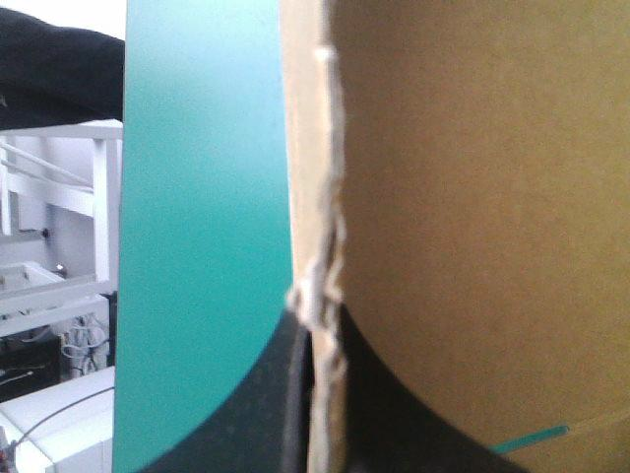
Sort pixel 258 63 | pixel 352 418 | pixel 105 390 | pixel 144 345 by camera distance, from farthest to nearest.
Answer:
1. pixel 105 390
2. pixel 144 345
3. pixel 258 63
4. pixel 352 418

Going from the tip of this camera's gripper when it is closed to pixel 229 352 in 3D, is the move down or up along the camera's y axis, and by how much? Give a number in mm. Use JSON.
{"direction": "down", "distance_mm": 93}

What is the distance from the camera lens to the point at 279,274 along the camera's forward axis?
1.262 feet

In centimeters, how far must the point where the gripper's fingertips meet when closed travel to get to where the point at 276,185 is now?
26.6

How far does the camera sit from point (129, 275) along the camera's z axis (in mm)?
534

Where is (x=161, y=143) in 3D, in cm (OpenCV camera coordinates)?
(-14.5, -6.7, 47.3)

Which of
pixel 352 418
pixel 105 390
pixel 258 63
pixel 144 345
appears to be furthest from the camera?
pixel 105 390

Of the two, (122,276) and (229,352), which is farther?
(122,276)

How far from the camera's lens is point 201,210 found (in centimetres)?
44.2

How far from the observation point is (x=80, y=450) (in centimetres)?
212.0

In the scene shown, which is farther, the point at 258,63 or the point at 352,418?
the point at 258,63

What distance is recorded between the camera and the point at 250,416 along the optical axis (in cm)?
7.2

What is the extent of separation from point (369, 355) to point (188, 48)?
1.307 ft

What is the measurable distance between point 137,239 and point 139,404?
18.5cm

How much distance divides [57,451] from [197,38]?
7.530 feet

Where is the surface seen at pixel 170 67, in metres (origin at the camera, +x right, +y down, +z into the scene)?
(-0.129, -0.133, 0.450)

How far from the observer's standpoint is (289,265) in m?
0.376

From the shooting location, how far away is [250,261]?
0.405 metres

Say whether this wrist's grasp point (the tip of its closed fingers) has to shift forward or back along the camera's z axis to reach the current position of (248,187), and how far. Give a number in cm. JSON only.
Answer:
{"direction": "forward", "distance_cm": 28.0}

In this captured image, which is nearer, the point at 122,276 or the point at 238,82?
the point at 238,82

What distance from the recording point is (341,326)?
103mm

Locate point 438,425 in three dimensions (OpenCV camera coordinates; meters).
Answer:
(0.018, 0.030, 0.069)

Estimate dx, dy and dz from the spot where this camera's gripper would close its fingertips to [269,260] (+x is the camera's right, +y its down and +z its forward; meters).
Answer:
(-0.035, 0.007, 0.271)

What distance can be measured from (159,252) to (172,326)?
0.075 meters

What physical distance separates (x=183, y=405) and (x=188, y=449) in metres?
0.465

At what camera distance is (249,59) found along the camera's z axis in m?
0.384

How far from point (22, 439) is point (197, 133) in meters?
2.437
